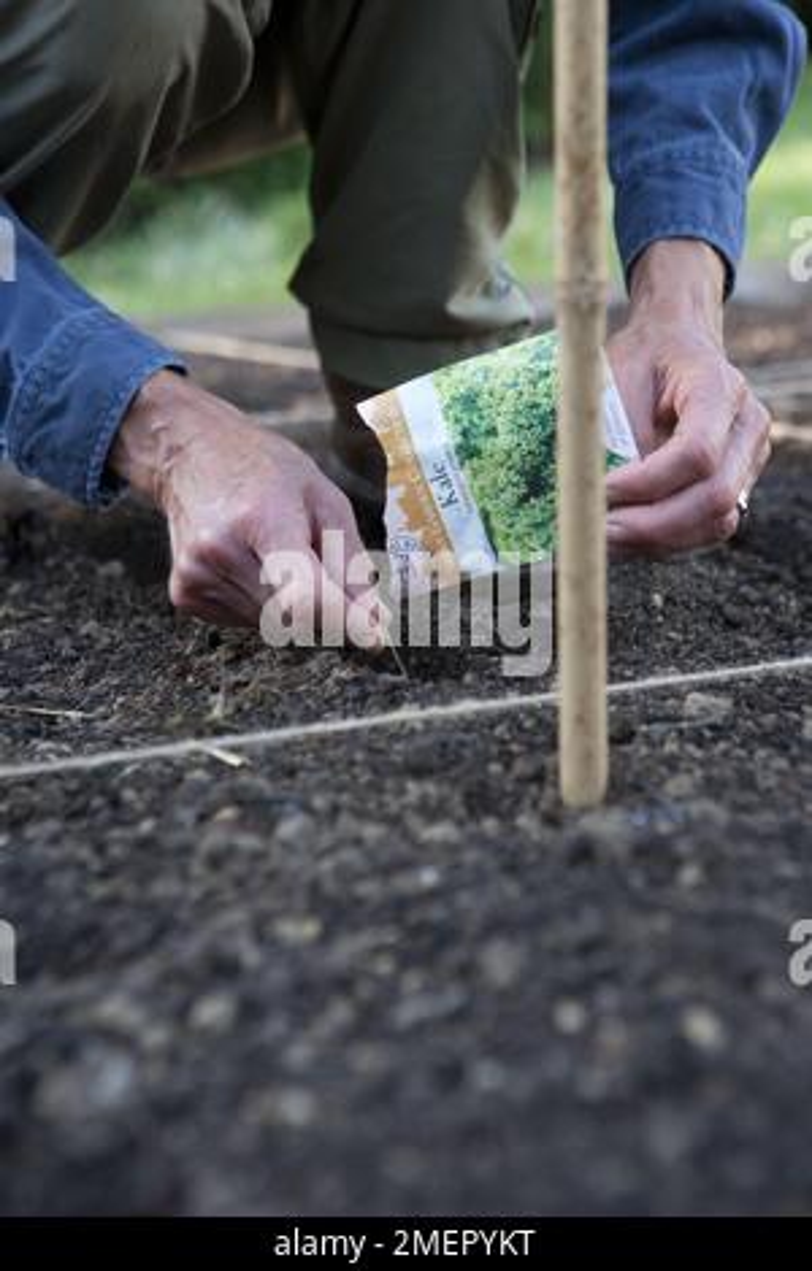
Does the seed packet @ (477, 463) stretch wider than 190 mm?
No.
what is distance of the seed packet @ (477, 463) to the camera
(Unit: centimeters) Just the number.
101.5
